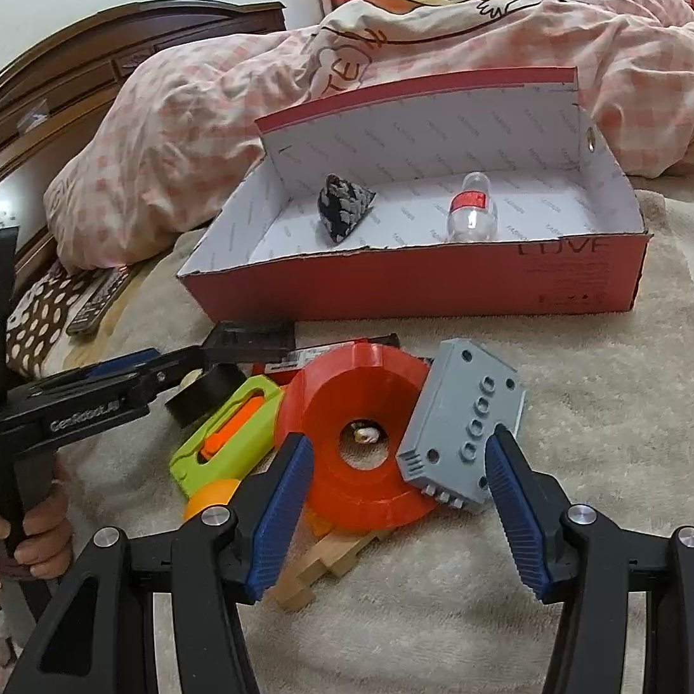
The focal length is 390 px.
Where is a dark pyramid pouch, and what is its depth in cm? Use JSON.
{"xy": [346, 206], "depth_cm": 26.9}
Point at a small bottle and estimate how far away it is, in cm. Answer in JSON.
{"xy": [470, 216], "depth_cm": 21.8}
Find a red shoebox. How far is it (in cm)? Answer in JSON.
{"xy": [420, 287], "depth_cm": 19.7}
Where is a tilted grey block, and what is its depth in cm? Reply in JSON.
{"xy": [462, 427], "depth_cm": 13.9}
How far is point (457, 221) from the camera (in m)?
0.220
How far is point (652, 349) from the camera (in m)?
0.164
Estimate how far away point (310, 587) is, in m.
0.122
